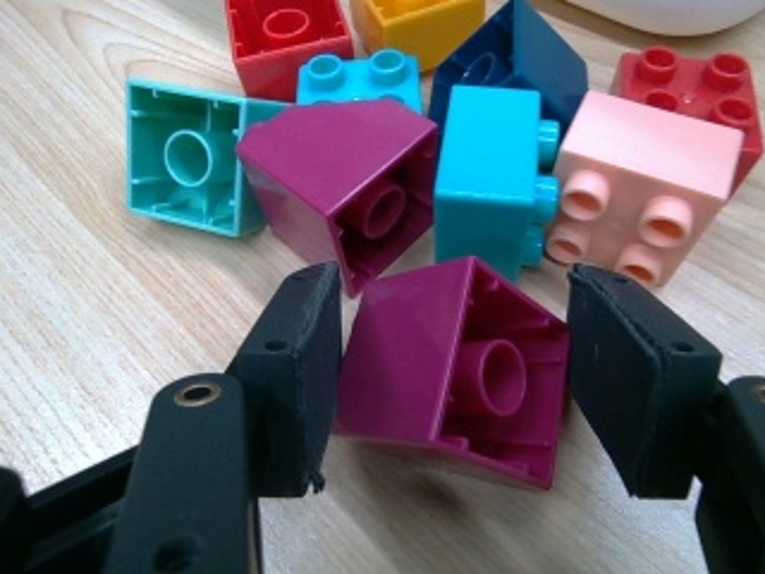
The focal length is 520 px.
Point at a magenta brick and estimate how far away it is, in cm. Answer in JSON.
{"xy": [441, 338], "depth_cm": 7.8}
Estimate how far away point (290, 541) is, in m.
0.099
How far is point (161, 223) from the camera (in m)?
0.138
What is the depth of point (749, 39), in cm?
16.4
